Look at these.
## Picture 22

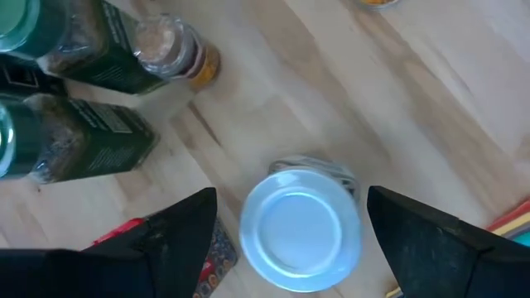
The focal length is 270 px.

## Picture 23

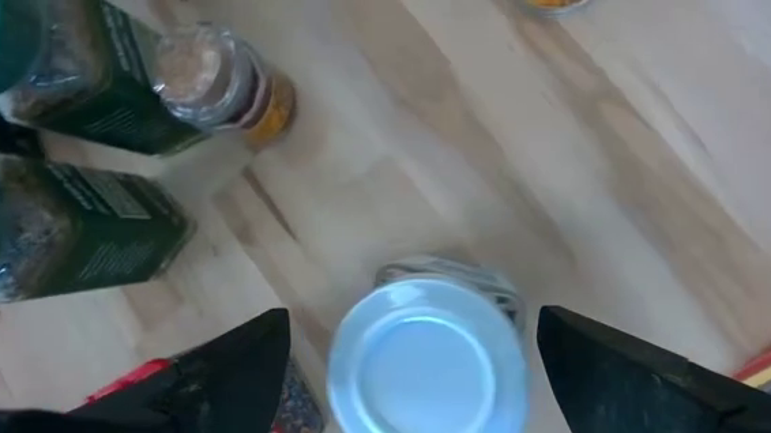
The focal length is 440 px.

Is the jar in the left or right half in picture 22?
left
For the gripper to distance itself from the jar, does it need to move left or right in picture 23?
right
